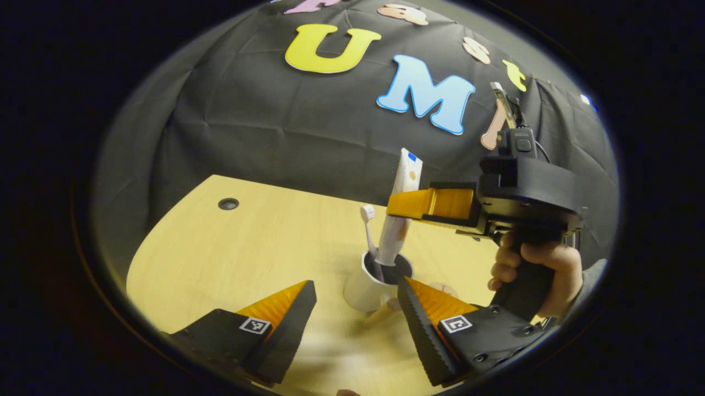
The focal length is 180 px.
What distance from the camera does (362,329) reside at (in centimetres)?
21.5

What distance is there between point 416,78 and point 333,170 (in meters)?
0.540

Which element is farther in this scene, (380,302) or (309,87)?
(309,87)

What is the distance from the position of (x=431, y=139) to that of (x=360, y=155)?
304 mm

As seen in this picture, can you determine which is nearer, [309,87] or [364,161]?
[309,87]

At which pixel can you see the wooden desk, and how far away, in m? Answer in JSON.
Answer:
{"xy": [231, 258], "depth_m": 0.264}

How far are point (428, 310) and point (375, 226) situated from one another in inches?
17.26

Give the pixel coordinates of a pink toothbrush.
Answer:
[369,229]

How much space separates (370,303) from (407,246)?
26.0 cm

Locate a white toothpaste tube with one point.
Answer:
(397,232)

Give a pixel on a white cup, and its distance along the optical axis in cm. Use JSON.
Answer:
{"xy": [363, 286], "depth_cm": 23.2}

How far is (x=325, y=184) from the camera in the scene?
686 mm

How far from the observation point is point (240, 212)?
1.310 feet

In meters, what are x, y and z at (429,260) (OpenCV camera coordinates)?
(0.200, 0.172, 0.417)

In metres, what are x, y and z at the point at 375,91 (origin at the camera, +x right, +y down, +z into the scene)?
(0.076, -0.455, 0.504)

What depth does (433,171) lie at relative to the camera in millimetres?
702

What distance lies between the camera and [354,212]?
0.564 m

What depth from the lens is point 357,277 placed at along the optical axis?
244mm

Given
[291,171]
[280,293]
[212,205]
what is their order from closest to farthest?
[280,293]
[212,205]
[291,171]

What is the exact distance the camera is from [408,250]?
443mm

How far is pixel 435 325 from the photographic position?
0.065m
